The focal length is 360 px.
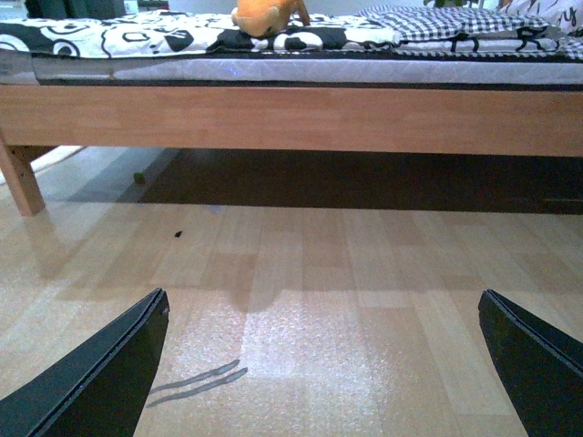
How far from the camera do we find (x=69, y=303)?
83.6cm

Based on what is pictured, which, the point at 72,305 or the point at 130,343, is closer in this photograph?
the point at 130,343

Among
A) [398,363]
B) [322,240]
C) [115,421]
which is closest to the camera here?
[115,421]

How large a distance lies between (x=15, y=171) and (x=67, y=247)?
301mm

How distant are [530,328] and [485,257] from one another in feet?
3.407

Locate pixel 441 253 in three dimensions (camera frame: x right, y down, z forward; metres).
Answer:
(0.420, 0.088, 1.015)

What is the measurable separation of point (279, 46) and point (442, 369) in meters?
0.840

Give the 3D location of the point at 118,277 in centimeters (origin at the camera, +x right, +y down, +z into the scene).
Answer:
(-44.1, 14.0, 92.1)

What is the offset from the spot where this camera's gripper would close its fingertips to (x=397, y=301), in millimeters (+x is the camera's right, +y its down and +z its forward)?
(243, 166, 758)

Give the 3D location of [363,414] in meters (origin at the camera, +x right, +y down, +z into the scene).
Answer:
(0.121, 0.326, 0.609)

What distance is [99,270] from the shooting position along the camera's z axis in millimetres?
941

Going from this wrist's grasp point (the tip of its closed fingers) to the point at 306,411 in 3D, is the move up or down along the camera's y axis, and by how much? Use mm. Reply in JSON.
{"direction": "down", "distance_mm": 301}

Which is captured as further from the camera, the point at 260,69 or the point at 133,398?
the point at 260,69

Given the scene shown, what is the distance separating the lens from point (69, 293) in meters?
0.866

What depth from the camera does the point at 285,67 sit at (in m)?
0.926

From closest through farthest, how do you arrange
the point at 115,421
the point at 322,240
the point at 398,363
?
the point at 115,421 → the point at 398,363 → the point at 322,240

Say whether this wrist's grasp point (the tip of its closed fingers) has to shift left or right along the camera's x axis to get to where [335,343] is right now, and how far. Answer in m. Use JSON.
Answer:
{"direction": "right", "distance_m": 0.083}

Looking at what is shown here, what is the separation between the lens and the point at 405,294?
87.9 centimetres

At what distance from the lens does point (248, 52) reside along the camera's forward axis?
933 millimetres

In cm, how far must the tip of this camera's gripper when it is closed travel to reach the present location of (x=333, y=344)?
69.3

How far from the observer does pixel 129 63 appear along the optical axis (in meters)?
0.942

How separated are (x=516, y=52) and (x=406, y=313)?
0.730 meters

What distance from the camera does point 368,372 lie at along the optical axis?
684 mm

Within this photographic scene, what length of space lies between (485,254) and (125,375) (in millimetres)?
1098

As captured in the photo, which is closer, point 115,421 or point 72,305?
point 115,421

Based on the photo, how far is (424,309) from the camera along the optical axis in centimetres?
83.7

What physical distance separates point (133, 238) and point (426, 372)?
2.798 feet
